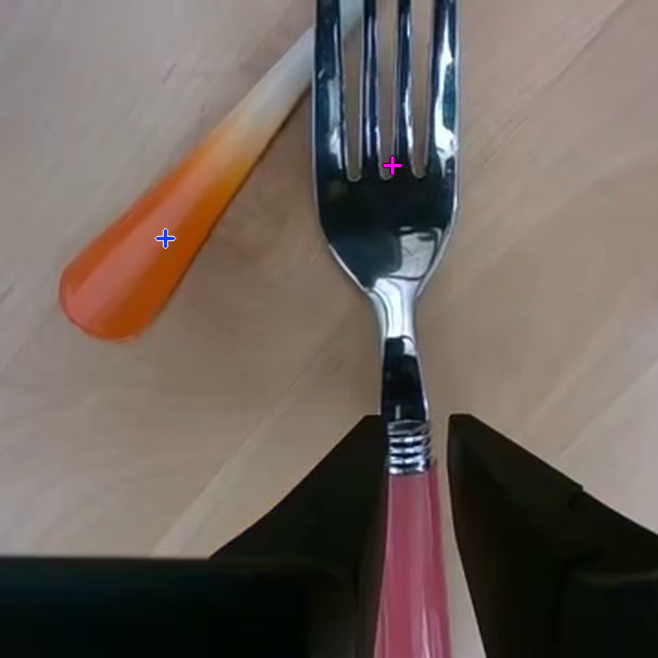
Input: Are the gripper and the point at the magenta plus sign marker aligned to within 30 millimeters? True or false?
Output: False
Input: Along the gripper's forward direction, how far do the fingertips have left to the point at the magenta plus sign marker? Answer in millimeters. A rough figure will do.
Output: 15 millimeters
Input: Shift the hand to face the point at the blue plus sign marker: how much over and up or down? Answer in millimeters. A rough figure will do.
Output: Left by 46 millimeters, up by 35 millimeters
